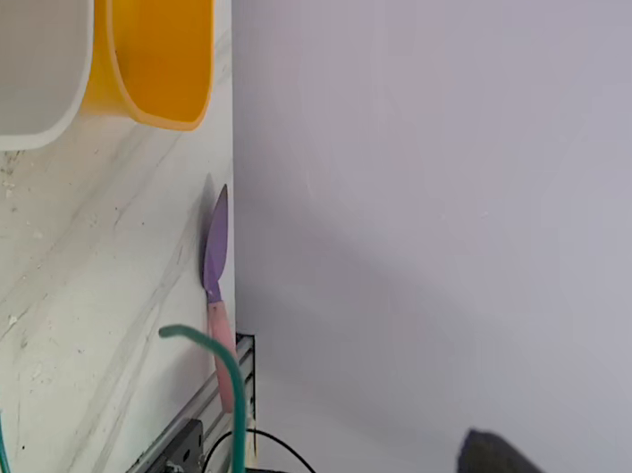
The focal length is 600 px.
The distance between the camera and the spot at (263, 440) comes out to 83.3 centimeters.
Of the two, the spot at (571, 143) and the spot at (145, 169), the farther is the spot at (571, 143).
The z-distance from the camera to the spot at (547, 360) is 76.3 centimeters.
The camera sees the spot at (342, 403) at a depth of 81.3 centimeters.
